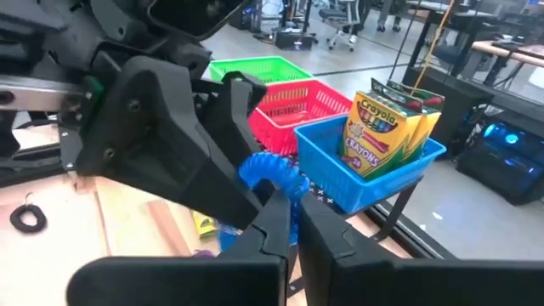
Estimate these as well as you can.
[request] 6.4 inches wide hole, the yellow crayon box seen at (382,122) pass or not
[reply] yep
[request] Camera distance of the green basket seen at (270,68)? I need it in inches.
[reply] About 21.1 inches.
